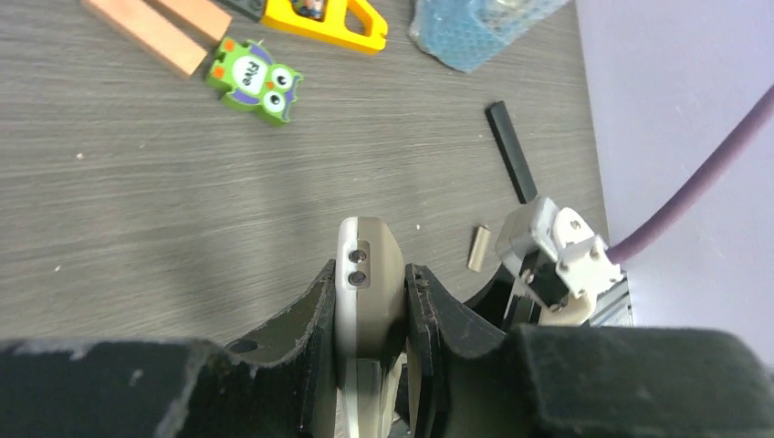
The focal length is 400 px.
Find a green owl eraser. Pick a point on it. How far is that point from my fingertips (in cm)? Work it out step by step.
Where the fingertips would meet: at (378, 268), depth ≈ 14.9 cm
Green owl eraser: at (256, 82), depth ≈ 31.5 cm
Forward = object depth − fingertip depth = 31.5 − 14.9 = 16.6 cm
Right of the fingertips ≈ -10.1 cm
Down from the fingertips ≈ -12.9 cm
Total distance = √(forward² + right² + down²) = √(16.6² + (-10.1)² + (-12.9)²) = 23.3 cm
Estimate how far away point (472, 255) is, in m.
0.498
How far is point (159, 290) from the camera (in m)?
0.278
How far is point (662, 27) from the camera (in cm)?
68.7
